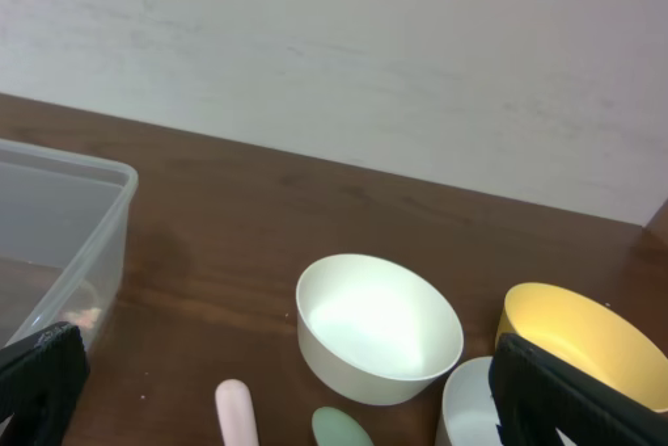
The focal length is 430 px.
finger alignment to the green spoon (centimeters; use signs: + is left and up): [-3.7, -16.1]
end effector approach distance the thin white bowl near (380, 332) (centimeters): 19.7
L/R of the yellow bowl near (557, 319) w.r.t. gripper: right
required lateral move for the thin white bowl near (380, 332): right
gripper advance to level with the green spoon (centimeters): 11.2
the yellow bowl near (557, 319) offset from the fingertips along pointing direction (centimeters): 22.4
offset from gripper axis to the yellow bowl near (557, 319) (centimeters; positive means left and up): [-23.8, -16.9]
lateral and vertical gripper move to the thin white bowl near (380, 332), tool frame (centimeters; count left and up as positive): [-7.8, -16.1]
